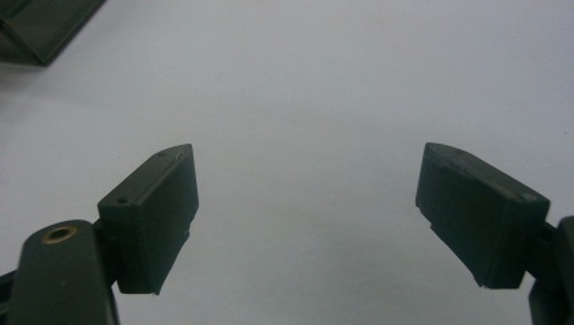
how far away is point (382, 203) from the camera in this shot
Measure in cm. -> 14.9
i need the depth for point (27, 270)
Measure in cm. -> 5.4
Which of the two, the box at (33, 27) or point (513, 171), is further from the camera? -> box at (33, 27)
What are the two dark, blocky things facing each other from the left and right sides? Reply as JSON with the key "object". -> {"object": "gripper fingers"}
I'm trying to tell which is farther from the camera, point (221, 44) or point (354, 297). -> point (221, 44)
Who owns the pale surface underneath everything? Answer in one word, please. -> Unknown
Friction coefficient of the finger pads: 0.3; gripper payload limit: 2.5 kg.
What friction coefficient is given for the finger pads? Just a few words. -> It's 0.3
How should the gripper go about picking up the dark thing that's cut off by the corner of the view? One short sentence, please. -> Move the camera to see all of it first, then grip it gently by an edge.
